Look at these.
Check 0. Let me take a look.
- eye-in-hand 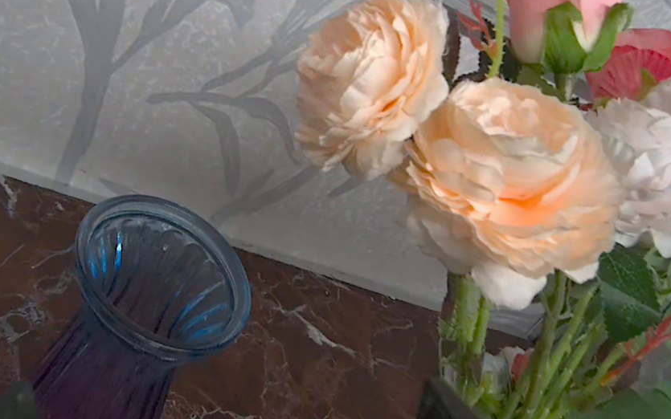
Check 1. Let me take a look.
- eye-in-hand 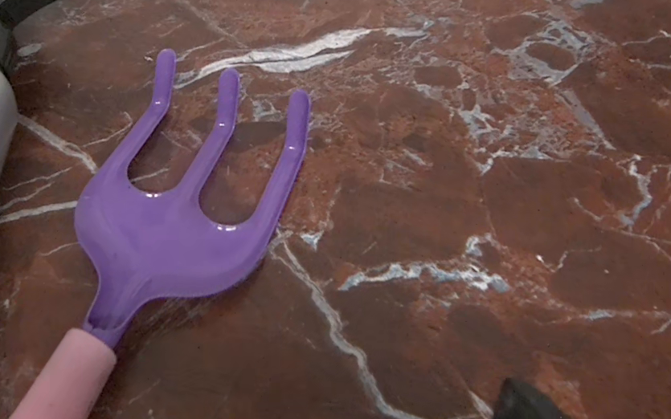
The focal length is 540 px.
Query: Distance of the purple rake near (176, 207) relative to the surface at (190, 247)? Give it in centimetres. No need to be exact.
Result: 2 centimetres.
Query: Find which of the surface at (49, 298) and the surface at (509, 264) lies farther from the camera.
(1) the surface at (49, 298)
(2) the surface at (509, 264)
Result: 2
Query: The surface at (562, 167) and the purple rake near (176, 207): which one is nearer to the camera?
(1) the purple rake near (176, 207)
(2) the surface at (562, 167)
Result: 1
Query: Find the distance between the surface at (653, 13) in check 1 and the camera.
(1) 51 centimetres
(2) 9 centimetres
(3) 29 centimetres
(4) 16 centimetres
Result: 3
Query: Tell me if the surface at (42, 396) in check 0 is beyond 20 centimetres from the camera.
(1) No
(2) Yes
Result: 2
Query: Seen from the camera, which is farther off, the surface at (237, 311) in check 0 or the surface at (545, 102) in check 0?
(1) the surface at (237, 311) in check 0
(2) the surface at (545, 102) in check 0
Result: 1
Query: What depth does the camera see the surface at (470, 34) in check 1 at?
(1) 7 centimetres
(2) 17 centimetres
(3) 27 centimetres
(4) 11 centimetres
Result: 3
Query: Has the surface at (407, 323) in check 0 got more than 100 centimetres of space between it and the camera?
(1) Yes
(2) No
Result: 2
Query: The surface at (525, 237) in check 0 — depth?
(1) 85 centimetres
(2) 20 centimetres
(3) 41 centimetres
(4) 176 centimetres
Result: 2
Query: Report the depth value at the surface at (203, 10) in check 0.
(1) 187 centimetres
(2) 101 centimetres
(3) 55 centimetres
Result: 3
